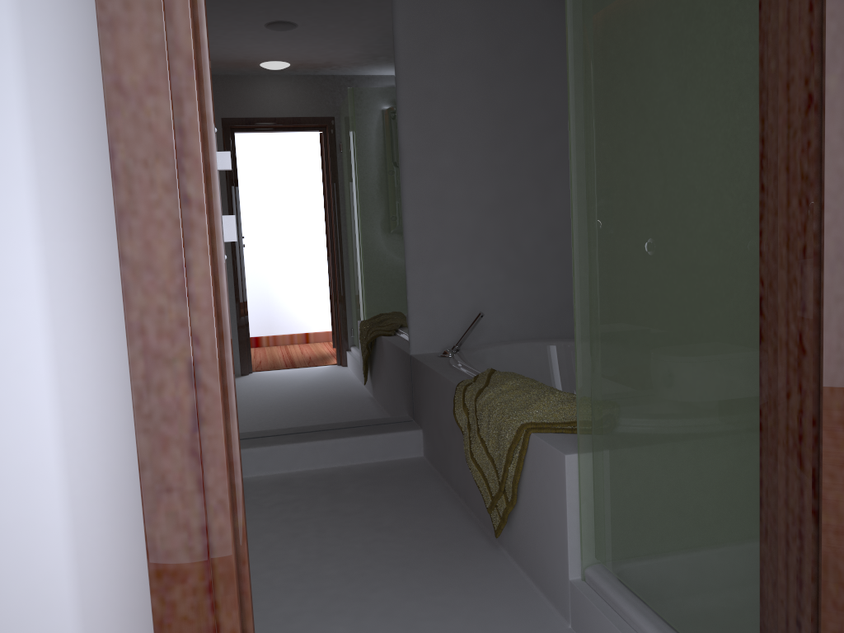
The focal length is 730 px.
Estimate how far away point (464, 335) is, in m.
3.357
